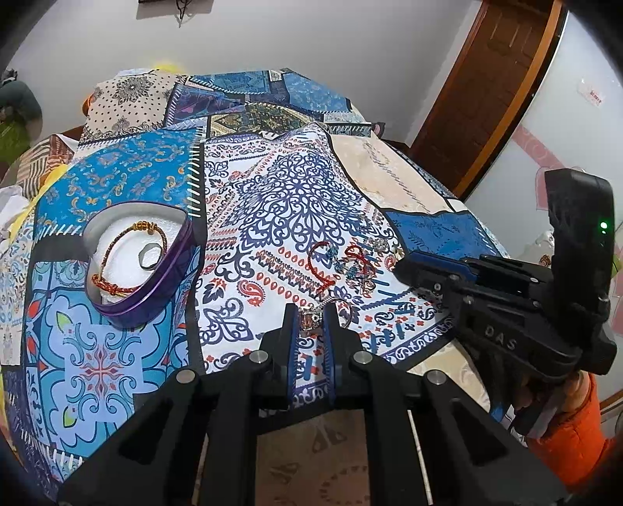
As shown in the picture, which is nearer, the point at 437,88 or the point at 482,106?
the point at 482,106

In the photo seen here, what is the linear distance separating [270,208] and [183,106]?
50.6cm

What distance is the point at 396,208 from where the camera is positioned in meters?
0.240

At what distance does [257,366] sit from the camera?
7.3 centimetres

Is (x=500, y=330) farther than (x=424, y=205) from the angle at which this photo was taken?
No

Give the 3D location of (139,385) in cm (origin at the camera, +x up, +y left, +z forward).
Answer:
(-8.6, 11.1, 10.5)

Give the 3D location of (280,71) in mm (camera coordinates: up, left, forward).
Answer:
(610, 108, 643)

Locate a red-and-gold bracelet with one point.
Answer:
[129,257]

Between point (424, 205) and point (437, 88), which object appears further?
point (437, 88)

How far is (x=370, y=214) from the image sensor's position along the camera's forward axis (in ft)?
0.682

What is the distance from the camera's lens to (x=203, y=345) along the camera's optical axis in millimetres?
109

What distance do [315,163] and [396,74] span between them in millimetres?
1848

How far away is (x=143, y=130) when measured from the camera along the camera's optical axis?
1.169 feet

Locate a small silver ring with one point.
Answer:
(310, 320)

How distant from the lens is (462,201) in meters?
1.122

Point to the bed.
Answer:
[117, 370]

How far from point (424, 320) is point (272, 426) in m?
0.111

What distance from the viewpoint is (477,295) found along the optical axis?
115mm

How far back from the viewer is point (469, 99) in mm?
1305

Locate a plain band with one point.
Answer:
[151,257]

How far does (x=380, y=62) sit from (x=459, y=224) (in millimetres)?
1687
